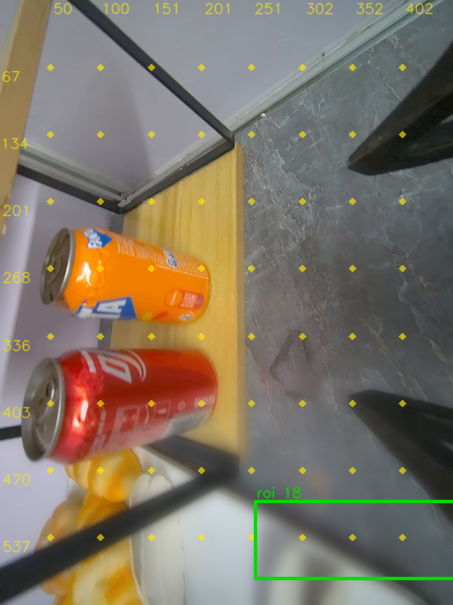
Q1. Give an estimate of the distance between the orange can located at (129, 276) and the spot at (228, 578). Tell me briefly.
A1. Around 23.0 cm.

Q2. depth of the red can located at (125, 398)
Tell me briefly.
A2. Somewhere near 15.2 cm.

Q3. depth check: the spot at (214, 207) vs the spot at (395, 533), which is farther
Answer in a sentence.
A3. That would be the spot at (214, 207).

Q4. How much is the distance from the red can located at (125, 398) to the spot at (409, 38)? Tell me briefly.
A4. approx 30.1 cm

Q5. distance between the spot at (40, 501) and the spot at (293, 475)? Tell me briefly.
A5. Around 34.8 cm.

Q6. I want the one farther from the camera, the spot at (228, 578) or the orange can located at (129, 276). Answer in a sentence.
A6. The spot at (228, 578), it's more distant.

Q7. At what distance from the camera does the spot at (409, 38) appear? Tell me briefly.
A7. Roughly 17.0 cm from the viewpoint.

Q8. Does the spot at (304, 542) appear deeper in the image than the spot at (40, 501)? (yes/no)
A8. No

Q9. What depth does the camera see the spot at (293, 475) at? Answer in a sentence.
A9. I'd estimate 18.5 cm.

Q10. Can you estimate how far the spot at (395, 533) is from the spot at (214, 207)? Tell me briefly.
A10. Straight line: 26.0 cm.

